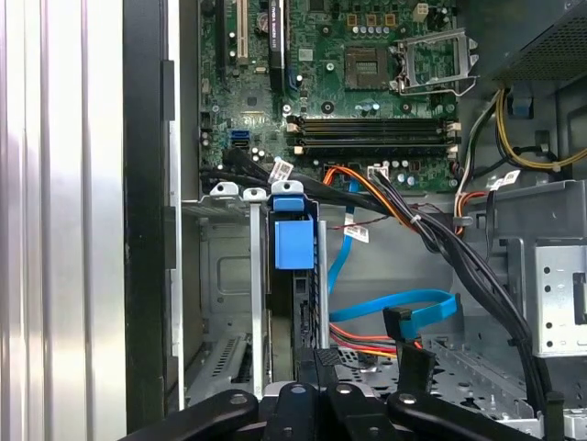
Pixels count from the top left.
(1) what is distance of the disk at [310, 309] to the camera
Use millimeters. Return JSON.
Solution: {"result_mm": 206}
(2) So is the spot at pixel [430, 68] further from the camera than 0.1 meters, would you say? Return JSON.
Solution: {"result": true}
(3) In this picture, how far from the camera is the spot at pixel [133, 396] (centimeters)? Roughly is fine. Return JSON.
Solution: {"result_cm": 18}
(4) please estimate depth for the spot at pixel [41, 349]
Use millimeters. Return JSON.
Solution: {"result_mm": 177}
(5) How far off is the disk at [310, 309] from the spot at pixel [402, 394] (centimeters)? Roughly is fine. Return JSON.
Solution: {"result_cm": 10}
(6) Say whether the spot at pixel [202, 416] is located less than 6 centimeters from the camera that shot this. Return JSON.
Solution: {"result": false}
